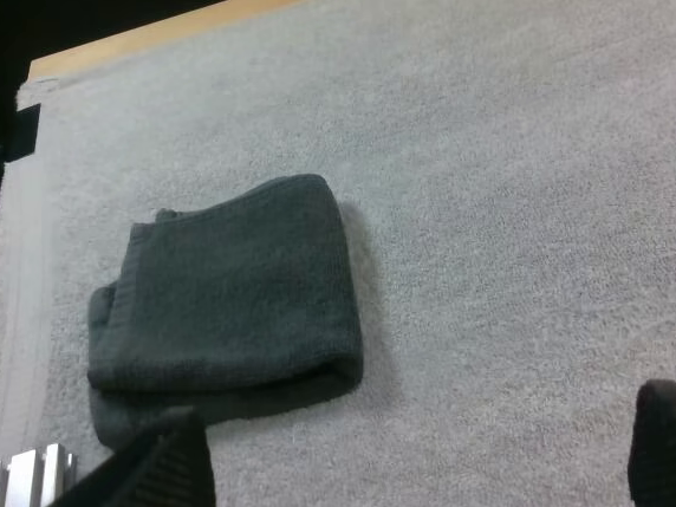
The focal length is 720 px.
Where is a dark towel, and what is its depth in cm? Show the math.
Position in the image: (227, 317)
Edges: (90, 334), (352, 280)
Size in pixels = sqrt((352 - 90)^2 + (334 - 280)^2) = 268 px
Actual size: about 13.7 cm
Distance = focal length * actual size / size in pixels = 720 * 13.7 / 268 = 36.8 cm
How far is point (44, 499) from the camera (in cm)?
34.5
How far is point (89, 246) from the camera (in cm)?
46.4
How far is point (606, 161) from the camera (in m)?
0.408
